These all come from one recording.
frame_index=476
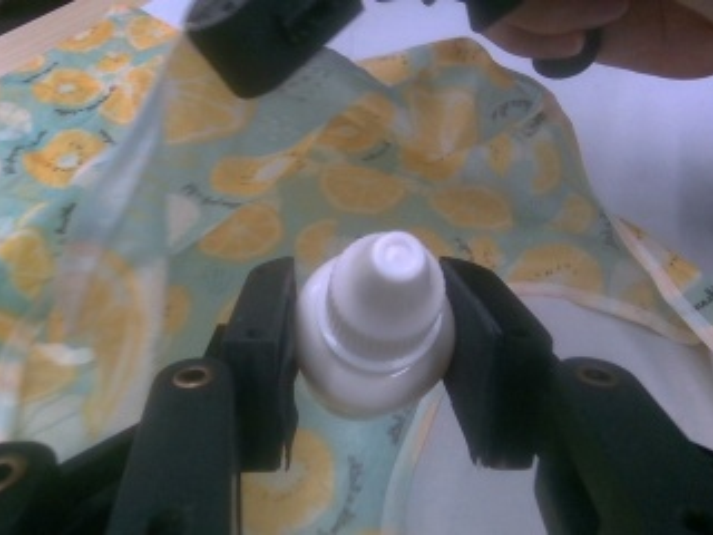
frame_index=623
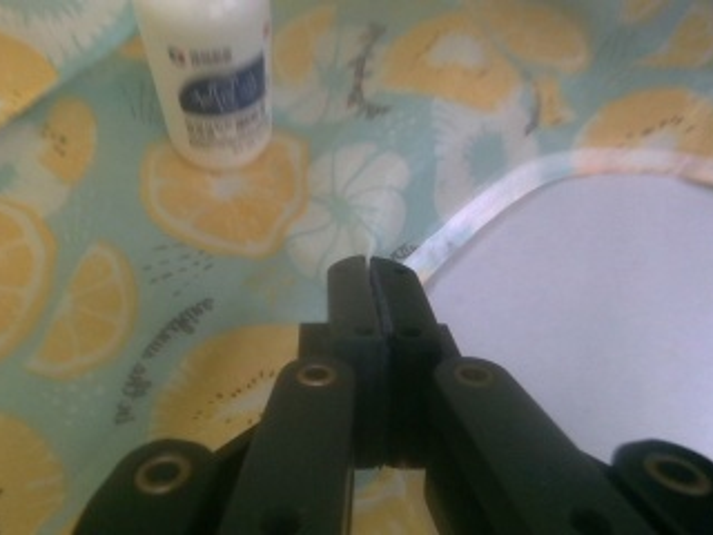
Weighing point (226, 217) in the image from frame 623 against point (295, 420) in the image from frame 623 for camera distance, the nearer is point (295, 420) in the image from frame 623.
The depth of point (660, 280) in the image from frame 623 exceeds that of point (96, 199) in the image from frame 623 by 33 mm.
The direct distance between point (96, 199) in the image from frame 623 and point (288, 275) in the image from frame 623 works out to 58 mm.
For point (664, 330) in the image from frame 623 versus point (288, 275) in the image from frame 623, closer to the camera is point (288, 275) in the image from frame 623.
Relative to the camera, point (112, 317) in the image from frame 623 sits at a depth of 109 mm.
